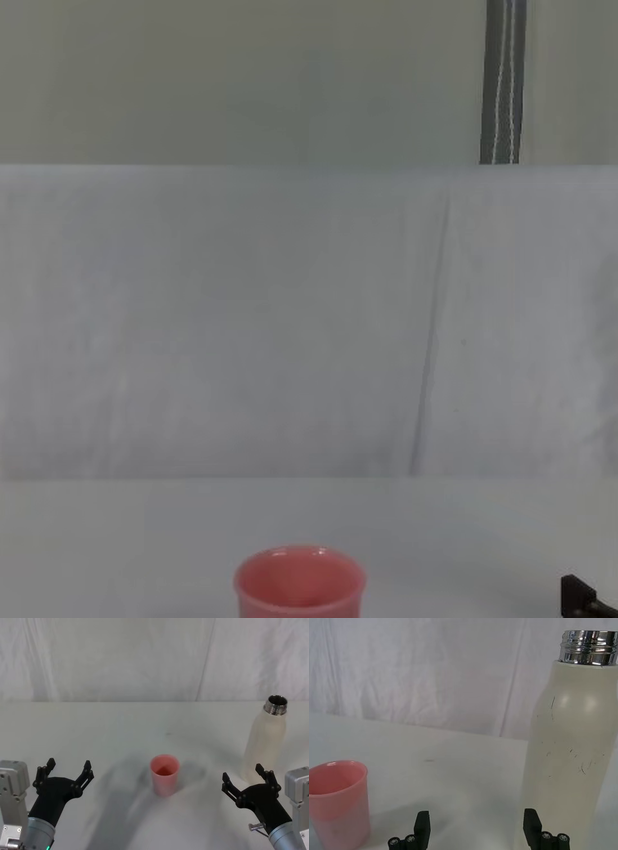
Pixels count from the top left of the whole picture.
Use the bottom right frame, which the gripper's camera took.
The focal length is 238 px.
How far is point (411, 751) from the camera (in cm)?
48.7
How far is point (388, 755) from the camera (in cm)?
47.0
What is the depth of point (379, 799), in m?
0.343
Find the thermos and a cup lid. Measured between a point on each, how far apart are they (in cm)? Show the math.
Thermos: at (572, 767), depth: about 17.9 cm
Cup lid: at (590, 648), depth: about 16.2 cm
Offset in the image plane: about 8.4 cm
Depth offset = 17.9 - 16.2 = 1.7 cm
Straight-line distance = sqrt(offset in the image plane^2 + depth offset^2) = sqrt(8.4^2 + 1.7^2) = 8.6 cm
